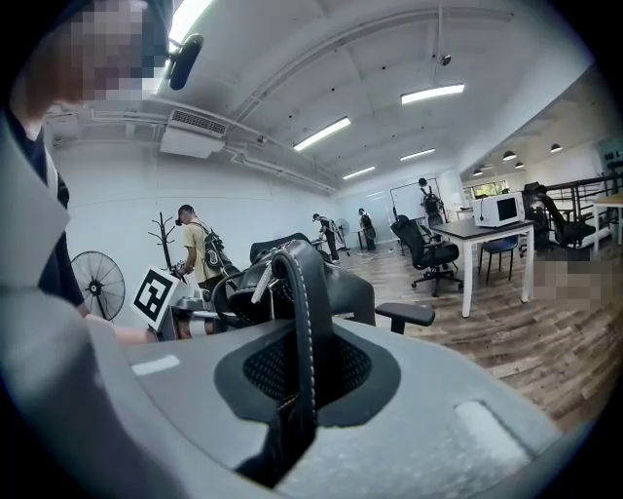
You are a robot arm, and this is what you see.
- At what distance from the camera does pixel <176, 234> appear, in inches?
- 67.3 inches from the camera.
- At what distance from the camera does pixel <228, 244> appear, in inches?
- 101.2 inches from the camera.
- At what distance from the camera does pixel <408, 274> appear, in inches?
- 89.3 inches from the camera.
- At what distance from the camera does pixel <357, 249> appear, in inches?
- 220.6 inches from the camera.
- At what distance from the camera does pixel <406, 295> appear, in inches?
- 65.8 inches from the camera.
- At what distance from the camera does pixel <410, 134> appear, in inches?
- 144.9 inches from the camera.
